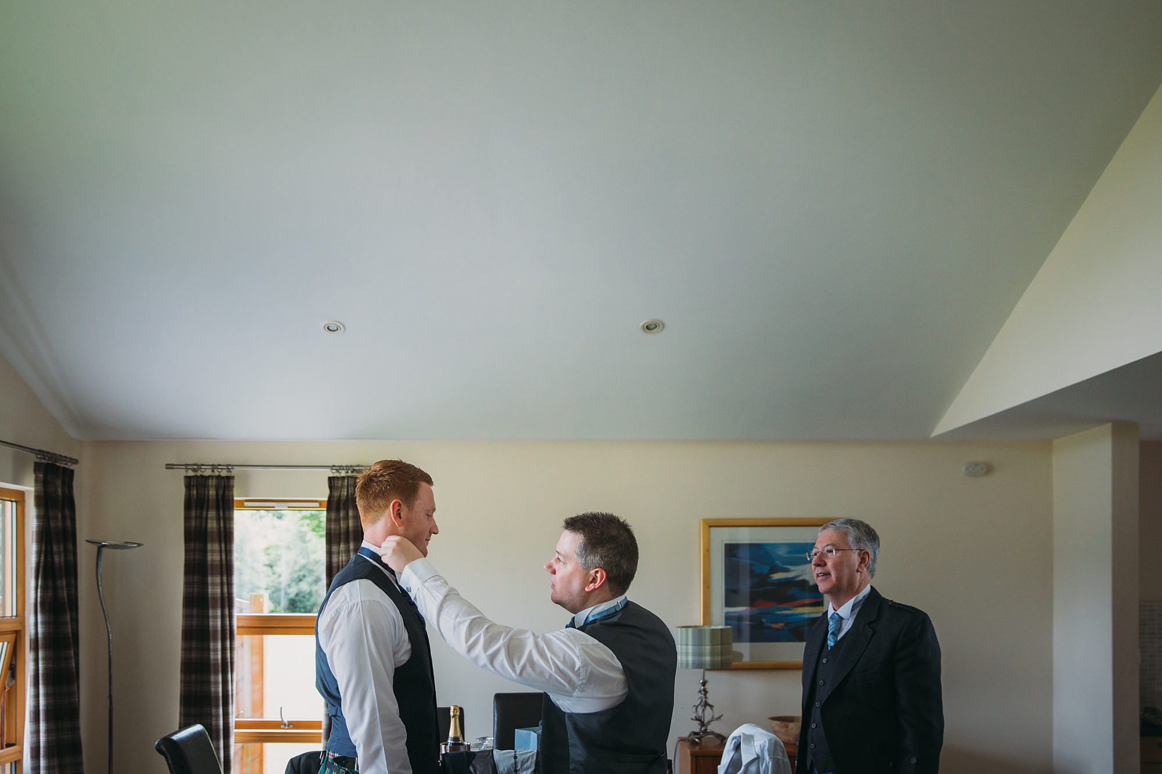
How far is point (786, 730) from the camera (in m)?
5.320
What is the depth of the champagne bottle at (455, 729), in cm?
365.8
